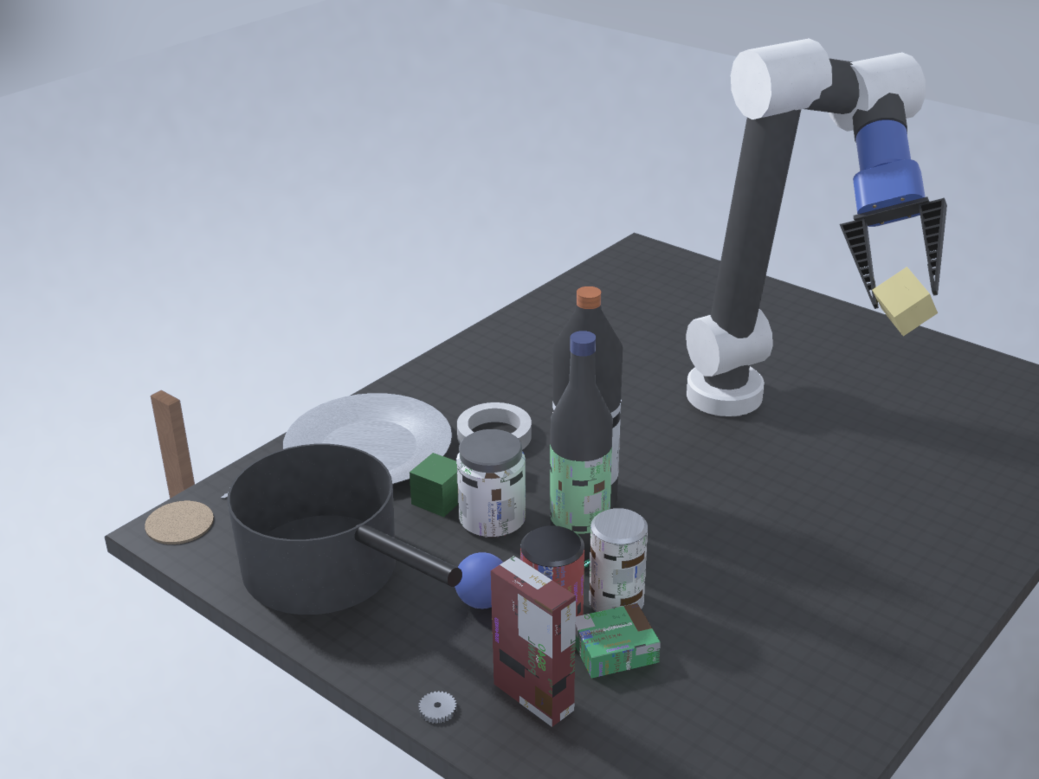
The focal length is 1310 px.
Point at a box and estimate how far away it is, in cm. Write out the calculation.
Location: (616, 640)
Edges: (609, 609), (623, 670)
Apparent size = sqrt((623 - 609)^2 + (670 - 609)^2) = 63 px
Actual size ≈ 7.4 cm
Depth = focal length * actual size / apparent size = 1310 * 7.4 / 63 = 153.9 cm
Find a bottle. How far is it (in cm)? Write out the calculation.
Location: (580, 446)
Edges: (550, 444), (611, 444)
Apparent size = 611 - 550 = 61 px
Actual size ≈ 7.3 cm
Depth = focal length * actual size / apparent size = 1310 * 7.3 / 61 = 156.8 cm
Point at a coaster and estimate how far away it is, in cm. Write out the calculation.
Location: (179, 522)
Edges: (146, 529), (212, 515)
Apparent size = sqrt((212 - 146)^2 + (529 - 515)^2) = 67 px
Actual size ≈ 8.6 cm
Depth = focal length * actual size / apparent size = 1310 * 8.6 / 67 = 168.1 cm
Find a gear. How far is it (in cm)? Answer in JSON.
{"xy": [440, 702], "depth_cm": 143.6}
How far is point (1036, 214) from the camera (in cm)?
468.9
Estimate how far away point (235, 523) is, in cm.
154.8
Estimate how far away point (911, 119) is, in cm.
550.6
